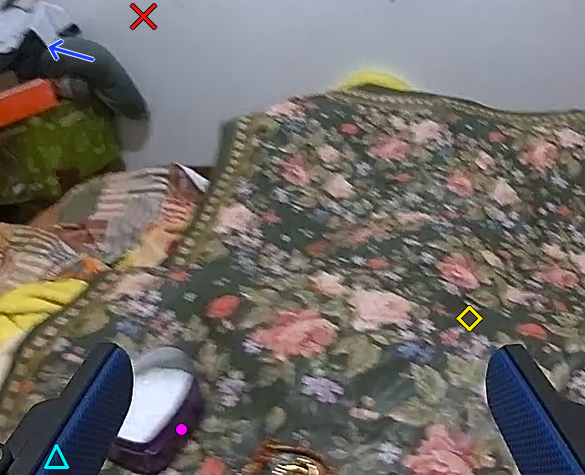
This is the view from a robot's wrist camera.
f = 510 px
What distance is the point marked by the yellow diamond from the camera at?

38.2cm

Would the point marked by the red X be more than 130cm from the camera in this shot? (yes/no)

yes

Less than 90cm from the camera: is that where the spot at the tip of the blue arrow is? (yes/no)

no

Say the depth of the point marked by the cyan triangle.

7.5cm

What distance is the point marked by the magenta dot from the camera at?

32.8cm

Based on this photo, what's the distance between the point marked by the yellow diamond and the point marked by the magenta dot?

23.2cm

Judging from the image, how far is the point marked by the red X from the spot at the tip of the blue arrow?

35.6cm

